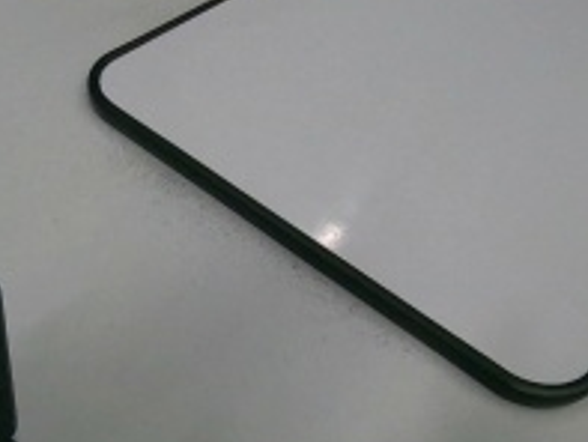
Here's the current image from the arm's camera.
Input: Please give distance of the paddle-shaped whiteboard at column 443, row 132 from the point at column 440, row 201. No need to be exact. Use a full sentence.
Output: The 3D distance between the paddle-shaped whiteboard at column 443, row 132 and the point at column 440, row 201 comes to 3 centimetres.
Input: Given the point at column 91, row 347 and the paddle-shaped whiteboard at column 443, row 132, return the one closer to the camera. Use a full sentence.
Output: Depth-wise, of the point at column 91, row 347 and the paddle-shaped whiteboard at column 443, row 132, the nearer is the point at column 91, row 347.
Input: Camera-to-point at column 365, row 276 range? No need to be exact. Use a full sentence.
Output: The point at column 365, row 276 sits 16 centimetres from the camera.
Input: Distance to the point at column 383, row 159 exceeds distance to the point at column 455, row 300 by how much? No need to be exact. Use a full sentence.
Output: The point at column 383, row 159 is more remote from the camera than the point at column 455, row 300 by 3 centimetres.
